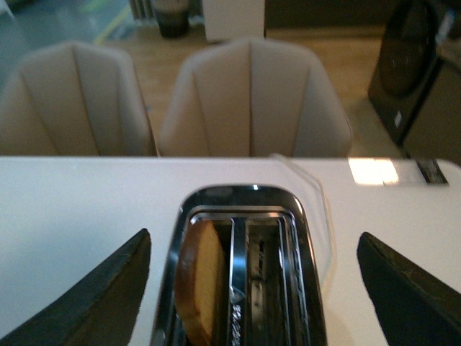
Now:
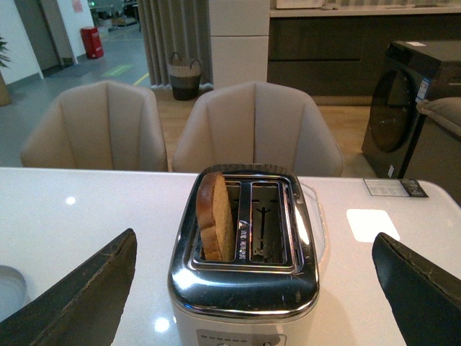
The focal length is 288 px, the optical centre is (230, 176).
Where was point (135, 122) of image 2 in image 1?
[112, 93]
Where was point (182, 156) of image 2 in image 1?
[169, 136]
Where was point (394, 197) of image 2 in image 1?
[410, 186]
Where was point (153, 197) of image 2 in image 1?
[139, 193]
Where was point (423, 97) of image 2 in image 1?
[444, 35]
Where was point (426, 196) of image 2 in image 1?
[447, 183]
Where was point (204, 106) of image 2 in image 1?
[191, 73]
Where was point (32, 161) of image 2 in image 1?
[1, 145]
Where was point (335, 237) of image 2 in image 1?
[342, 241]
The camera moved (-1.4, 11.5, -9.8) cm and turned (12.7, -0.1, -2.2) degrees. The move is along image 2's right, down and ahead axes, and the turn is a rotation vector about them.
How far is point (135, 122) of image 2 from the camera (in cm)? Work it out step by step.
In image 1: (112, 93)
Lens distortion: small
Without the rotation = (112, 93) rotated by (-12.7, 0.1, 2.2) degrees = (119, 155)
Shift in y = 155 - 122 = 33 px
Pixels from centre = 155 - 176 = -21 px
Depth = (focal length · move down - pixels from centre · move ahead) / shift = (288 · 11.5 - (-21) · (-9.8)) / 33 = (3312 - 205.8) / 33 = 3106.2 / 33 = 94.1 cm
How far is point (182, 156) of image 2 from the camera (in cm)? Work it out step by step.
In image 1: (169, 136)
Lens distortion: small
Without the rotation = (169, 136) rotated by (-12.7, 0.1, 2.2) degrees = (170, 198)
Shift in y = 198 - 156 = 42 px
Pixels from centre = 198 - 176 = 22 px
Depth = (focal length · move down - pixels from centre · move ahead) / shift = (288 · 11.5 - 22 · (-9.8)) / 42 = (3312 - (-215.6)) / 42 = 3527.6 / 42 = 84.0 cm
